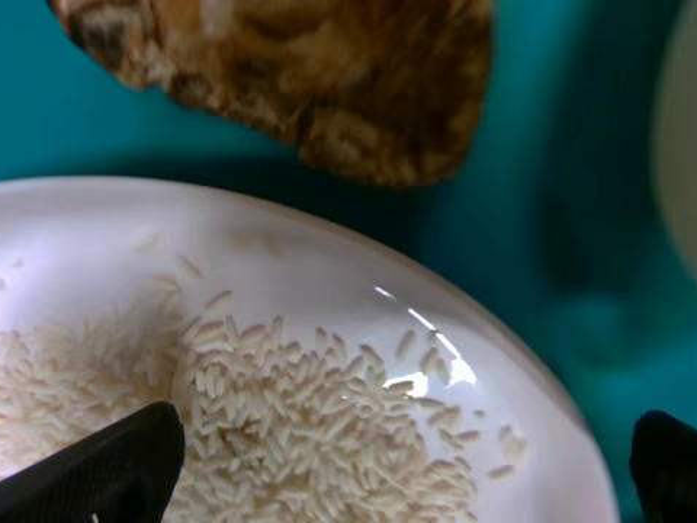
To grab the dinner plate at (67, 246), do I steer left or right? It's left for the dinner plate at (67, 246).
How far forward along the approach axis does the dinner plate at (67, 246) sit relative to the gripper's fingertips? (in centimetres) About 1.3 centimetres.
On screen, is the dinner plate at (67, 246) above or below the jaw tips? The dinner plate at (67, 246) appears above the jaw tips in the picture.
